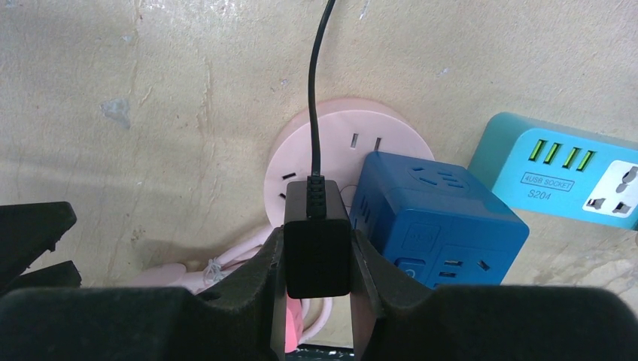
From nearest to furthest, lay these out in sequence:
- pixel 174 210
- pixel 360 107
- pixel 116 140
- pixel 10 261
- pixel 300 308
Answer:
1. pixel 10 261
2. pixel 360 107
3. pixel 116 140
4. pixel 174 210
5. pixel 300 308

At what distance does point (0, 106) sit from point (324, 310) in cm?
24.5

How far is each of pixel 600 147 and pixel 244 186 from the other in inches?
8.22

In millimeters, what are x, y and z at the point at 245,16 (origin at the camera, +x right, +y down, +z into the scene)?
(-41, -88, 169)

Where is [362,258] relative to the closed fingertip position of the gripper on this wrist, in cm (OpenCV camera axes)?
(1.4, -0.2, -4.0)

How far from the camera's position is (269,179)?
18.0cm

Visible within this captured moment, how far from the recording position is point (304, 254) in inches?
4.91

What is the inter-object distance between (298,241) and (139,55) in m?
0.138

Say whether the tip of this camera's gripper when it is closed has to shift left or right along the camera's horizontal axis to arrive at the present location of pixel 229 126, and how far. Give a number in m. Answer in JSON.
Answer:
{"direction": "left", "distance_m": 0.055}

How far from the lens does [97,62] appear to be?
17.5 cm

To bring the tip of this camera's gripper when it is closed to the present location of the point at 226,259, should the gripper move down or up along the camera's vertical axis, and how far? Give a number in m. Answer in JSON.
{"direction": "down", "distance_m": 0.025}

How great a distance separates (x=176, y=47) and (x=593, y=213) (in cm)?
26.2

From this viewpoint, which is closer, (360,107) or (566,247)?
(360,107)

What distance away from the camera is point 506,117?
193 millimetres

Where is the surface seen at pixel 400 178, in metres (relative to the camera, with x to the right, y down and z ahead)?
(0.034, -0.003, 0.148)

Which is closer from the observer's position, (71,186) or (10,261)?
(10,261)

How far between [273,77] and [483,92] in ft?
0.405

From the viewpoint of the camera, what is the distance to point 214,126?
0.194m

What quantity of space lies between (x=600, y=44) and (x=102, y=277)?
359 millimetres

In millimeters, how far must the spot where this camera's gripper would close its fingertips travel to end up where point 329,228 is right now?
26

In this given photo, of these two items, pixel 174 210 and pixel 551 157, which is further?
pixel 174 210

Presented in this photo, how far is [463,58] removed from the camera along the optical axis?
0.183m

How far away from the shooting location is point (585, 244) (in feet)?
0.814

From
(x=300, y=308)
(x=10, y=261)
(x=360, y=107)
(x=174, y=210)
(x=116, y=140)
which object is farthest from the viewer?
(x=300, y=308)

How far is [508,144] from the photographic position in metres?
0.181

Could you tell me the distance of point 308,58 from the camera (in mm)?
180

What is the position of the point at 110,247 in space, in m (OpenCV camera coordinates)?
(-0.151, 0.044, 0.228)
